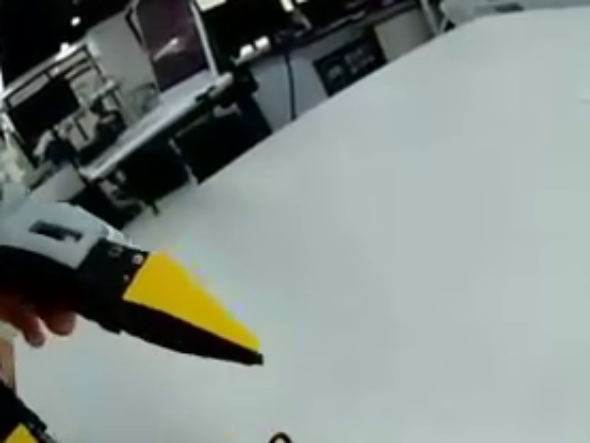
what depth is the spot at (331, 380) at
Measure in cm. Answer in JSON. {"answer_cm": 21.9}
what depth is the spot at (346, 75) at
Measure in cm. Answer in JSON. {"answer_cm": 199.0}
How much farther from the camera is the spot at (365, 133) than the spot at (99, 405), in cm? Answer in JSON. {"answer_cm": 21.5}
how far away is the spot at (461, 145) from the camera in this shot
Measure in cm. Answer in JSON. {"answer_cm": 37.3}
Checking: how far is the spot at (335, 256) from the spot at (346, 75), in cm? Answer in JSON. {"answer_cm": 182.7}
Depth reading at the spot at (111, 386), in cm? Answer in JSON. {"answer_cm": 29.9}
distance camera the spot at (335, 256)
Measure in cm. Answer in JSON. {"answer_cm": 31.3}
